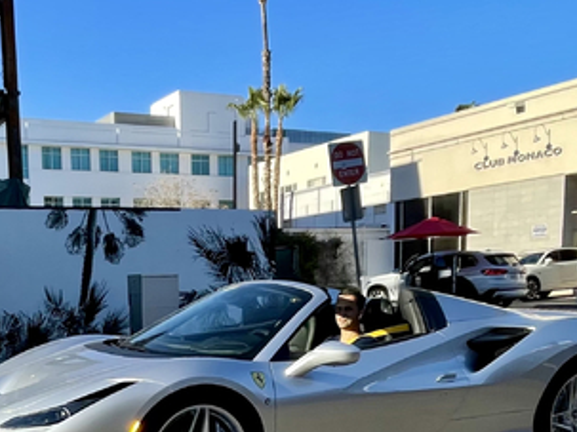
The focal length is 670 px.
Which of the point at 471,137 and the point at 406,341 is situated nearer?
the point at 406,341

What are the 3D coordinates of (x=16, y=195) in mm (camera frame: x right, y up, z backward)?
(-5123, 384, -12342)

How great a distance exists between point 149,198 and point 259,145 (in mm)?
12242

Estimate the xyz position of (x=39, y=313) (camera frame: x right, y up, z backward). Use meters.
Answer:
(-4.16, -1.62, -10.77)

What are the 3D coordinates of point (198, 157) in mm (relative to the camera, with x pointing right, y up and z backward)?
(-8524, 5436, -63397)

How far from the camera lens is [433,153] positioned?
1340 inches

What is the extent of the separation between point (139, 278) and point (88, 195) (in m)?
50.9

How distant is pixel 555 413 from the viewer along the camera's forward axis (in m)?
4.47

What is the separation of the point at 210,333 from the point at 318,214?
40.3m

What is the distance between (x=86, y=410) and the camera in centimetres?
314

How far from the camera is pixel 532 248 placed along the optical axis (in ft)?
95.0

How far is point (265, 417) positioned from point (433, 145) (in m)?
31.7

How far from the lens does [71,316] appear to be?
11044 mm

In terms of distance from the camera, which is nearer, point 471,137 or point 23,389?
point 23,389

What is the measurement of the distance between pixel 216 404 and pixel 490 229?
95.8ft

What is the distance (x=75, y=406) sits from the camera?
10.4ft

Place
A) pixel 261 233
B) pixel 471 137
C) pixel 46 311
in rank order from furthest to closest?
pixel 471 137 → pixel 261 233 → pixel 46 311

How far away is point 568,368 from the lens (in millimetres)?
4521

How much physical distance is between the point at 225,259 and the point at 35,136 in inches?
1905

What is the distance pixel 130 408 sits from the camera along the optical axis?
319 cm

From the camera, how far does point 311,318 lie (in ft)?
13.3

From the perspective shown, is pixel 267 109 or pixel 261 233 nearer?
pixel 261 233

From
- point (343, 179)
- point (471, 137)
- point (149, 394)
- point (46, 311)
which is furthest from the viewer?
point (471, 137)
